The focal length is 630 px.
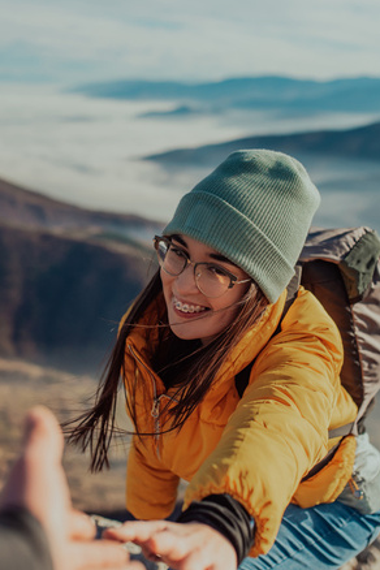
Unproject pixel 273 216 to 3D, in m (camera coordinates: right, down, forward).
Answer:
(0.36, -0.29, 2.75)

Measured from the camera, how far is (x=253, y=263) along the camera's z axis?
2663mm

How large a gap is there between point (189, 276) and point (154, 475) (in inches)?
41.6

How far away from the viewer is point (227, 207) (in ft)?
8.91

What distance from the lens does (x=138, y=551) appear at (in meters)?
5.07

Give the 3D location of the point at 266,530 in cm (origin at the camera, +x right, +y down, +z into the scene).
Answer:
(21, 70, 183)

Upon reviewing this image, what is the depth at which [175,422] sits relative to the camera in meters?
2.71

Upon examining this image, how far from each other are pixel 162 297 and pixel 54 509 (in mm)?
1719

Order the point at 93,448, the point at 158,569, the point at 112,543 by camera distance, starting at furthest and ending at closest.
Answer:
the point at 158,569, the point at 93,448, the point at 112,543

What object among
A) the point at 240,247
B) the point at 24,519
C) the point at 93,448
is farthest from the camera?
the point at 93,448

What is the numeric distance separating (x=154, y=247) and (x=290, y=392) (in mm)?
1022

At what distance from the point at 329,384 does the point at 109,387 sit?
104cm

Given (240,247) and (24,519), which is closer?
(24,519)

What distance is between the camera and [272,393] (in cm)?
222

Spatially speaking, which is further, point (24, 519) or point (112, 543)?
point (112, 543)

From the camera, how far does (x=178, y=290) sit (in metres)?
2.69

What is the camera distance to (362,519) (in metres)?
3.00

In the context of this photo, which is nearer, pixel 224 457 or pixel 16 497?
pixel 16 497

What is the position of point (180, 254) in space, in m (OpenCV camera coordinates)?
(-0.04, -0.13, 2.78)

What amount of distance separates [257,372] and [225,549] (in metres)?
0.99

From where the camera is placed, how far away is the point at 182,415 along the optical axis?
2.68m

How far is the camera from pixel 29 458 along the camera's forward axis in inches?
50.9

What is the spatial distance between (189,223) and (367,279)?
2.79 feet
